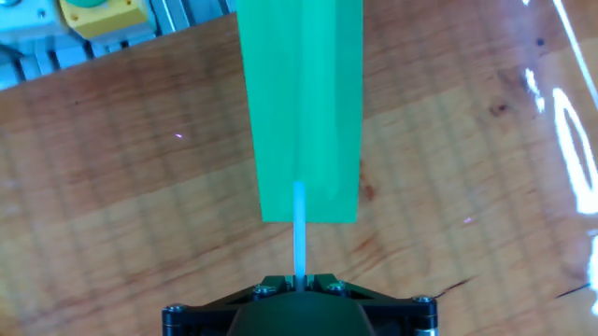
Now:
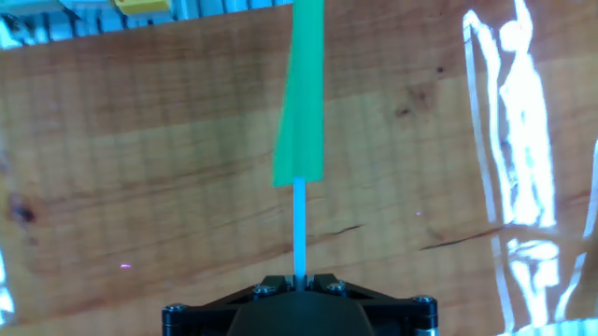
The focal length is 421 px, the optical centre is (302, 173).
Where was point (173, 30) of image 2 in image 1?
[157, 49]
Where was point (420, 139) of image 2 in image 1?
[530, 143]
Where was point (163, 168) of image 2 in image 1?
[176, 246]
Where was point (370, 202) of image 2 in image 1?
[476, 243]
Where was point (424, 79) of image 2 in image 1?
[520, 59]
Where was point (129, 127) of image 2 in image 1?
[119, 196]
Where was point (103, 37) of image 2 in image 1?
[61, 76]
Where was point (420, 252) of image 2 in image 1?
[557, 302]
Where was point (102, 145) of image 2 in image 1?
[84, 228]
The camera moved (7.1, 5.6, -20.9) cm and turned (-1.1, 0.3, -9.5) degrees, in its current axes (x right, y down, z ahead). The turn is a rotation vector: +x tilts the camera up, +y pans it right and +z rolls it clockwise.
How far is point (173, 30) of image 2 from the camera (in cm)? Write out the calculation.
In image 1: (157, 49)
Lens distortion: small
Without the rotation = (157, 49) rotated by (1.1, -0.3, 9.5) degrees = (177, 17)
Disparity in y = 17 - 30 = -13 px
Pixels from centre = 17 - 173 = -156 px
Depth = (focal length * move down - pixels from centre * move ahead) / disparity = (421 * 5.6 - (-156) * (-20.9)) / (-13) = (2357.6 - 3260.4) / (-13) = -902.8 / (-13) = 69.4 cm
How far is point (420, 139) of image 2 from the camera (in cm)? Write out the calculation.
In image 1: (530, 143)
Lens distortion: small
Without the rotation = (530, 143) rotated by (1.1, -0.3, 9.5) degrees = (530, 173)
Disparity in x = 530 - 420 = 110 px
Pixels from centre = 530 - 302 = 228 px
Depth = (focal length * move right - pixels from centre * move ahead) / disparity = (421 * 7.1 - 228 * (-20.9)) / 110 = (2989.1 - (-4765.2)) / 110 = 7754.3 / 110 = 70.5 cm
